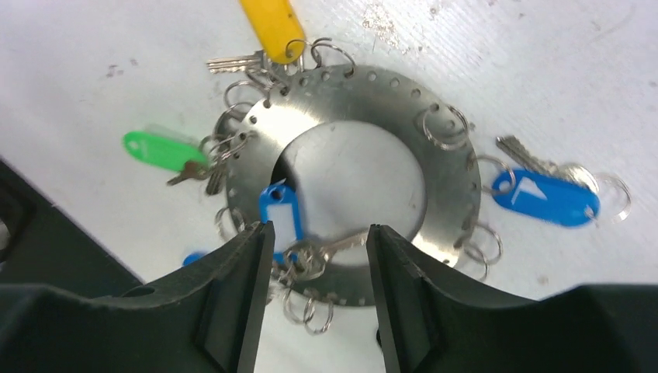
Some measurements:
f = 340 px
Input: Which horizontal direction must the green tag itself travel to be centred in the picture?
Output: Right
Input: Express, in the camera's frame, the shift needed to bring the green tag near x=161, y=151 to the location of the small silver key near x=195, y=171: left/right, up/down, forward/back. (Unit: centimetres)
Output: Right by 1.8 centimetres, down by 1.1 centimetres, forward by 0.5 centimetres
